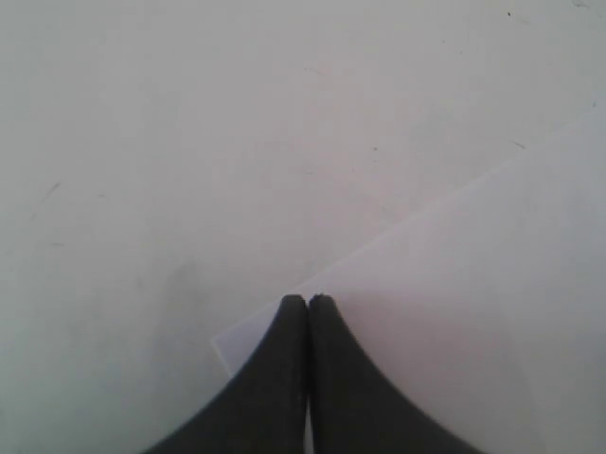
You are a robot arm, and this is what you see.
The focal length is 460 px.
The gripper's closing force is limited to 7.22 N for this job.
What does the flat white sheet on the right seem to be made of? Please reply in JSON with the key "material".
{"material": "paper"}

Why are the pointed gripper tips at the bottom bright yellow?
They aren't yellow; the gripper tips are dark, nearly black.

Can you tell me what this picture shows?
A close view of a pale, slightly marked surface with a flat white sheet lying on it at the right, and the dark tips of a gripper at the bottom.

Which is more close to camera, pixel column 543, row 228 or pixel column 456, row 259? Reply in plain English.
Pixel column 456, row 259 sits closer.

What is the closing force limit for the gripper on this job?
The closing force limit is 7.22 N.

